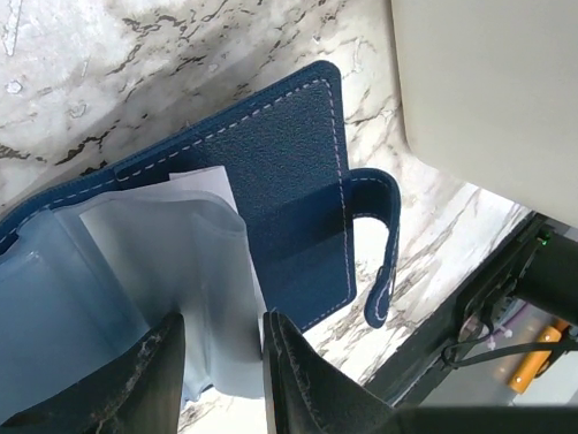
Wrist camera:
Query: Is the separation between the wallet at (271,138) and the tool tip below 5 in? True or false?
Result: True.
